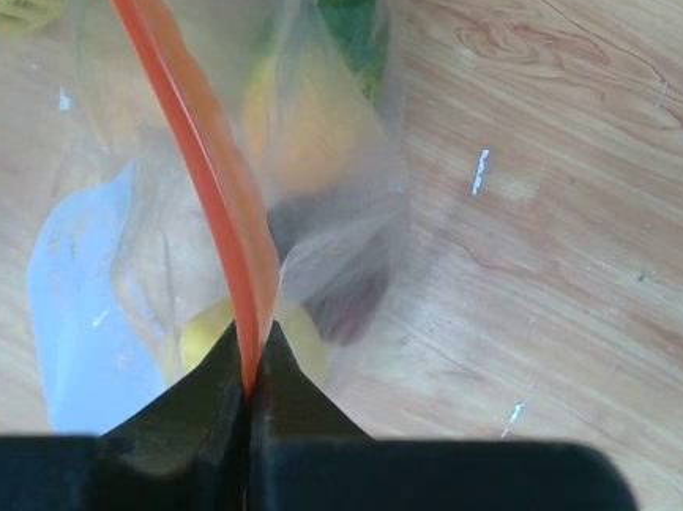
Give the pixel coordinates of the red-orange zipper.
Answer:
(196,117)

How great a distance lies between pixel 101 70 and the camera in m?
0.357

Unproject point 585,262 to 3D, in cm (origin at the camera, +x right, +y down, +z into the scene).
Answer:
(13.8, 0.4, 36.1)

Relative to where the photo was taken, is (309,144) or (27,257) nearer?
(309,144)

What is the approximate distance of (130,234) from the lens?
0.365m

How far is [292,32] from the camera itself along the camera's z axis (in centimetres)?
33.0

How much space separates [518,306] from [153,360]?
8.74 inches

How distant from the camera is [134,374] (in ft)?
1.235

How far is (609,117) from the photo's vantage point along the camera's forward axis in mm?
351

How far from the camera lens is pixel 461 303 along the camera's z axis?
366 millimetres

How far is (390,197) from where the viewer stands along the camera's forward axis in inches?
14.09

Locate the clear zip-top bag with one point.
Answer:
(179, 196)

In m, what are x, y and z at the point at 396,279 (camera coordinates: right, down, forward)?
(0.032, 0.014, 0.366)

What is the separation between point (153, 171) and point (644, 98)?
0.280 meters

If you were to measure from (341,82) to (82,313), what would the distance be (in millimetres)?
212

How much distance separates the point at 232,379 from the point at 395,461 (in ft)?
0.242

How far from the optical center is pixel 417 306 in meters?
0.368

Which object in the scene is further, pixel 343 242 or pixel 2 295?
pixel 2 295

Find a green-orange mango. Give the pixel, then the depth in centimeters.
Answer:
(311, 117), 33.3 centimeters
